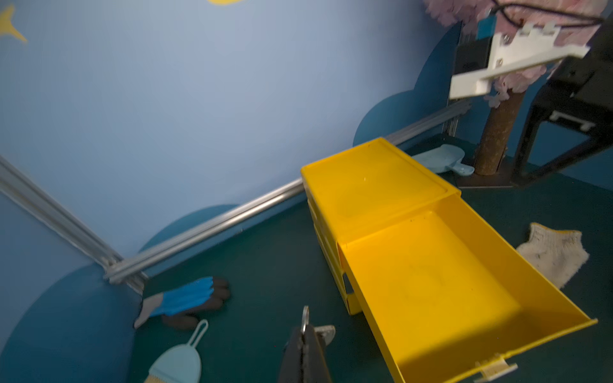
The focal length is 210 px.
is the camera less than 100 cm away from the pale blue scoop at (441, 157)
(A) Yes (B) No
A

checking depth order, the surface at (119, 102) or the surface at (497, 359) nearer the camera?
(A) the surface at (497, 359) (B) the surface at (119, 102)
A

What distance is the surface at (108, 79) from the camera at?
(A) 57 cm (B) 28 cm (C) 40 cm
C

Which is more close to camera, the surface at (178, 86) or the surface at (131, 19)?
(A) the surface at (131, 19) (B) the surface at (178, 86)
A

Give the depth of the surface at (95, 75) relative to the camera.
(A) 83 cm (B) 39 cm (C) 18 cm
B

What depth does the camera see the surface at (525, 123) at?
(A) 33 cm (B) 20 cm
B

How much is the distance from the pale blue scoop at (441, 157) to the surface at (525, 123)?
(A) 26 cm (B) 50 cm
B

